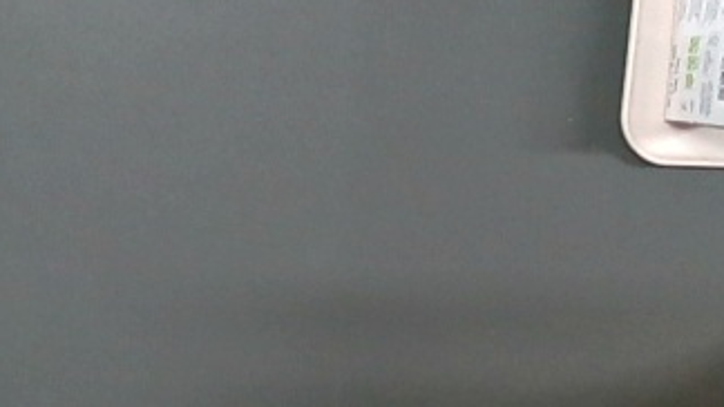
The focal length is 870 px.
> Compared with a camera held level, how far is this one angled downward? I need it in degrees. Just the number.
78
